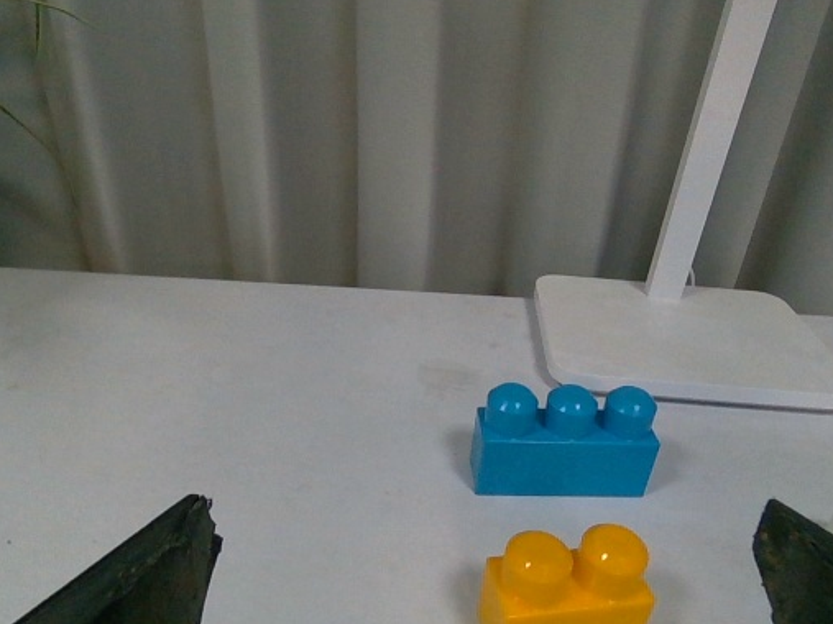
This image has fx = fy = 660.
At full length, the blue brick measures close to 99 millimetres.
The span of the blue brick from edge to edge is 63 millimetres.
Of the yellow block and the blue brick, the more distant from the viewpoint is the blue brick.
